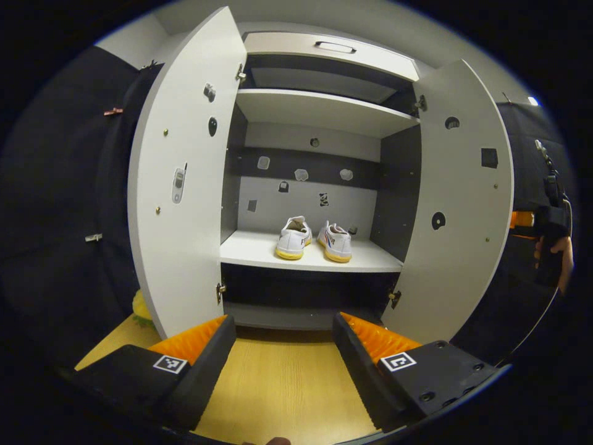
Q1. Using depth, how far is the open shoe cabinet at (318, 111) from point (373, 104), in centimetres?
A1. Around 16.0 centimetres.

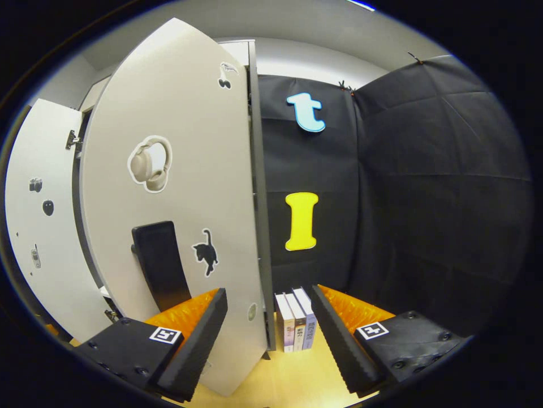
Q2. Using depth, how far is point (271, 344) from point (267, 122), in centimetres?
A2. Around 96.2 centimetres.

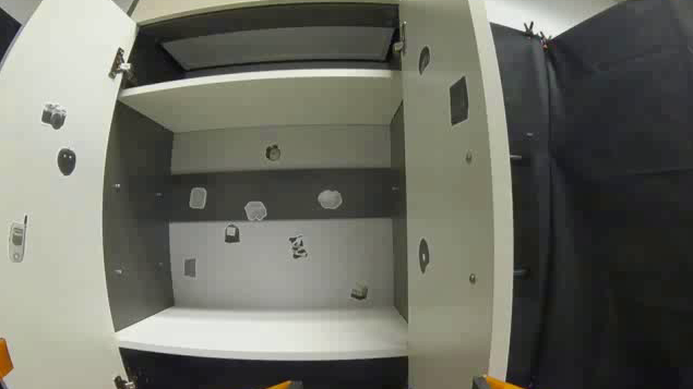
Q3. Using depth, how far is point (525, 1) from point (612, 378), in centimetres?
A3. Around 170.6 centimetres.

